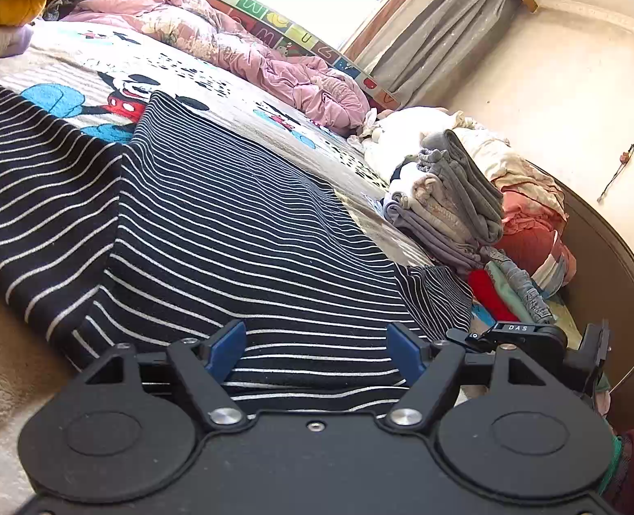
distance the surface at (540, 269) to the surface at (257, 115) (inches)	34.0
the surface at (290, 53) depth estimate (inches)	56.9
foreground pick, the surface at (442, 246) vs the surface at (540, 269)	surface at (442, 246)
